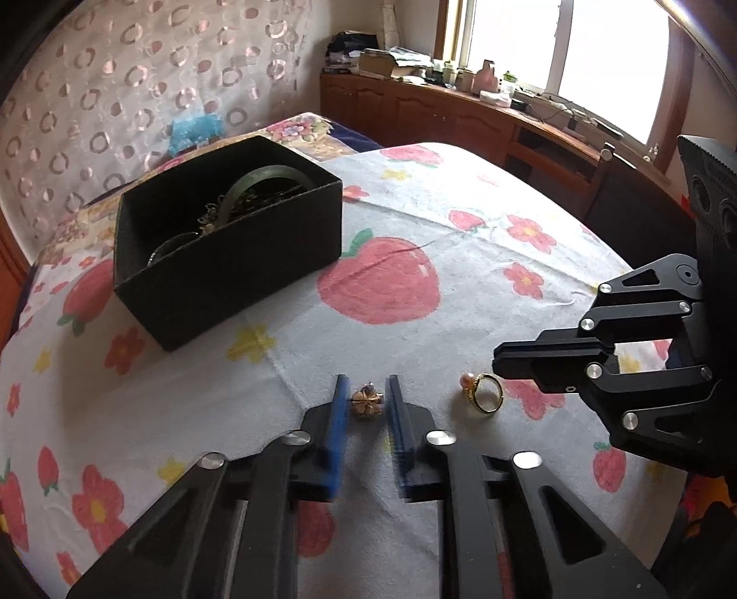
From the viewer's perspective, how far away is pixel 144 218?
0.527 feet

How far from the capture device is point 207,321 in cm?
13.9

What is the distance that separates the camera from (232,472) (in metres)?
0.07

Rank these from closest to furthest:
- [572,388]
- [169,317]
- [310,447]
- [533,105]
[310,447] < [572,388] < [169,317] < [533,105]

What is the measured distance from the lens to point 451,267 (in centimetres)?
18.6

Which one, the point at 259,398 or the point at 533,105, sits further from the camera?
the point at 533,105

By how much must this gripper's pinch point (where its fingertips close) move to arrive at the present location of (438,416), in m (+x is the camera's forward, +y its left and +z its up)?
(-0.007, -0.033, -0.014)

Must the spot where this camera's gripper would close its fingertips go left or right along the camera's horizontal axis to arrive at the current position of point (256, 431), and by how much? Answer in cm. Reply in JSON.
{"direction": "left", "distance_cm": 5.0}

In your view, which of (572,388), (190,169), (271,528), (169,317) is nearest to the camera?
(271,528)

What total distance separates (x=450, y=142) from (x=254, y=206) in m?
1.39

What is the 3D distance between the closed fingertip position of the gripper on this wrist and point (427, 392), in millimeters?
29

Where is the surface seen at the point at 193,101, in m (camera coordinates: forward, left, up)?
(1.156, 1.112, 1.350)

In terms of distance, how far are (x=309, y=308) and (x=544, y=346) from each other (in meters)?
0.12

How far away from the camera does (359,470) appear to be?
107 mm

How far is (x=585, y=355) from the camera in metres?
0.09

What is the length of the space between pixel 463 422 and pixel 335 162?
0.28m

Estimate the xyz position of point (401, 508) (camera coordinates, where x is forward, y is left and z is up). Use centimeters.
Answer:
(9.7, -1.4, -8.2)

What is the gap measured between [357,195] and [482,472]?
0.749ft

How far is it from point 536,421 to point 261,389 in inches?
5.57

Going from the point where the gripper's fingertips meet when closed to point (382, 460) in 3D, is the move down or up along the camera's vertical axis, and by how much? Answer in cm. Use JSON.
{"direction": "down", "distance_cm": 2.9}

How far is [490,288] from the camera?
0.578 feet

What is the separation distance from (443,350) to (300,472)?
10.2cm

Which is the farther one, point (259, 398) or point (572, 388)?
point (259, 398)

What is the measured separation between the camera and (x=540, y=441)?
0.12 m

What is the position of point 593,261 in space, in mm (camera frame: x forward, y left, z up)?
(214, -227, 52)

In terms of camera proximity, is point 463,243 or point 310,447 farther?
point 463,243

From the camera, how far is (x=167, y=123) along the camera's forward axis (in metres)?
1.14
